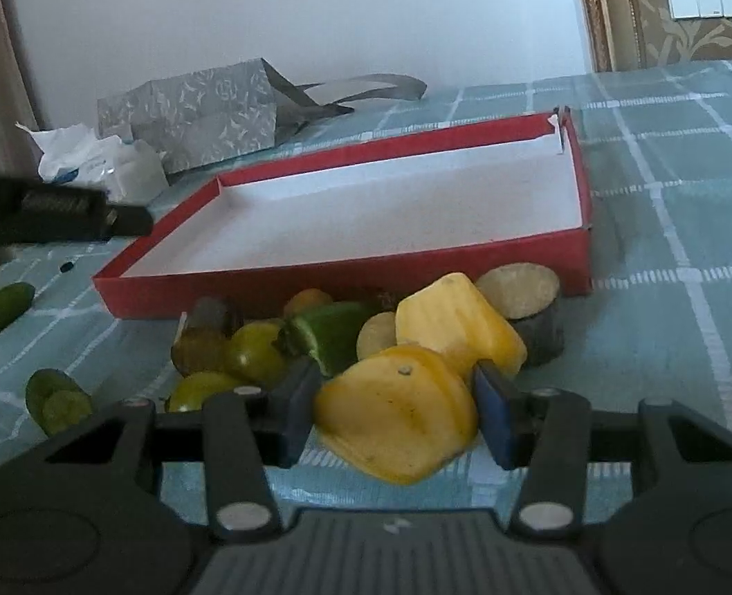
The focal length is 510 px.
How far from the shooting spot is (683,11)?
561 millimetres

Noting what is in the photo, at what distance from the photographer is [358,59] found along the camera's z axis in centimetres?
83.6

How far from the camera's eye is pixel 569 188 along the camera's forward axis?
320 millimetres

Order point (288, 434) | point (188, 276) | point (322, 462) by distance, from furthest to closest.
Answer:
point (188, 276), point (322, 462), point (288, 434)

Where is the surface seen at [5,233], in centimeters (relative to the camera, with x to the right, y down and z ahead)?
(-13.7, -2.0, 16.0)

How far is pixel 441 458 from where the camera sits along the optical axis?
0.13m

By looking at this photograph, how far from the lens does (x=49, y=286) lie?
18.08 inches

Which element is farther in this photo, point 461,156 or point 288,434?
point 461,156

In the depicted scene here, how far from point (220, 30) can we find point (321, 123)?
1.246ft

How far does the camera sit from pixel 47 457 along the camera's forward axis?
0.07 meters

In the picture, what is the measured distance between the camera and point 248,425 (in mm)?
86

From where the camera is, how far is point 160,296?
31.6 cm

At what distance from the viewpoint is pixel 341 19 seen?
80.2 centimetres

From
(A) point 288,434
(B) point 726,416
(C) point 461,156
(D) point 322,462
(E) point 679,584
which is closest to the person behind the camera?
(E) point 679,584

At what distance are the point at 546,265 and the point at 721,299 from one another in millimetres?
87

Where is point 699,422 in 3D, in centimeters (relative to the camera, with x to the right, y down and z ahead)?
(5.6, 2.3, 7.4)

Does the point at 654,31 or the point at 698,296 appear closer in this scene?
the point at 698,296

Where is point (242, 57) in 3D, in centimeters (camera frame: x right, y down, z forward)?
(-24.1, -45.1, 88.8)

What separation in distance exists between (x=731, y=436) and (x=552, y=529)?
38mm

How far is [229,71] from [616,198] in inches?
19.72

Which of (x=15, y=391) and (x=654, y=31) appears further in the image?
(x=654, y=31)

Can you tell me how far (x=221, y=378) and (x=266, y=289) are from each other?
0.269ft

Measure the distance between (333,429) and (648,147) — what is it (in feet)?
1.16
